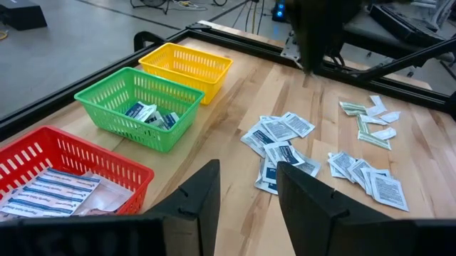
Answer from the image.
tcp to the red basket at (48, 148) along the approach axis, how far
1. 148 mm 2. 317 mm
1. 148 mm
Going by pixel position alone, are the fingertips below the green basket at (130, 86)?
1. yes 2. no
1. yes
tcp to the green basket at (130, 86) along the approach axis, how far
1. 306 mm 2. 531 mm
1. 306 mm
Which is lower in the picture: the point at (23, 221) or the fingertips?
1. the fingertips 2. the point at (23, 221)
2. the point at (23, 221)
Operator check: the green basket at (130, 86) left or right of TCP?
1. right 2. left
2. left
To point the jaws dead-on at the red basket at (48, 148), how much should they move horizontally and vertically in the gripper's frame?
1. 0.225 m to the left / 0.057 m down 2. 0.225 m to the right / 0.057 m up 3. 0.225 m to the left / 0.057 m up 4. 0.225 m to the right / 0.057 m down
1. 0.225 m to the left / 0.057 m down
